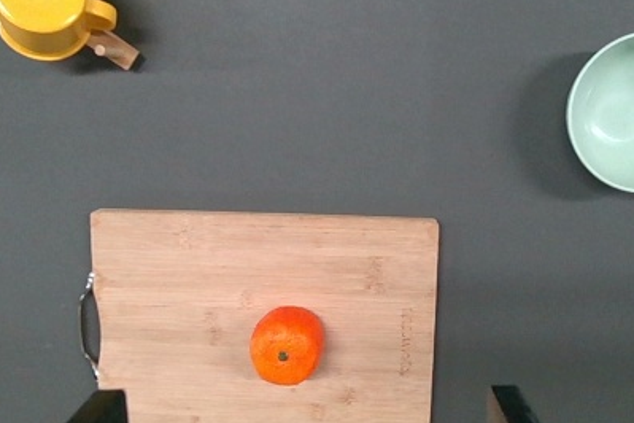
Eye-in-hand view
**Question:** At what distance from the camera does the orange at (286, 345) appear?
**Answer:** 53.8 centimeters

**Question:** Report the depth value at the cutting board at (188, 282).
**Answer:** 59.4 centimeters

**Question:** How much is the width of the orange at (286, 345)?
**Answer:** 6.5 centimeters

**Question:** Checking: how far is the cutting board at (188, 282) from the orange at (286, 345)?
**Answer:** 12.5 centimeters

